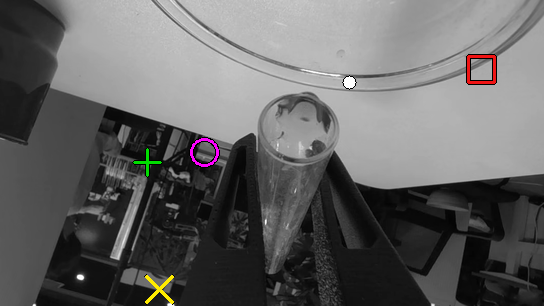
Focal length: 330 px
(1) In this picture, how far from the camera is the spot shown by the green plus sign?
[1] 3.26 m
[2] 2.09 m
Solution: [2] 2.09 m
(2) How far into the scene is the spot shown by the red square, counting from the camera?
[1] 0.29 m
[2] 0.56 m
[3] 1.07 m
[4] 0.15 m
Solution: [4] 0.15 m
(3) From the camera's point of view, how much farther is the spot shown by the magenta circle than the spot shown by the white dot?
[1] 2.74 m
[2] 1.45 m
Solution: [1] 2.74 m
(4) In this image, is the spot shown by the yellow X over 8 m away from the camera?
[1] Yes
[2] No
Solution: [2] No
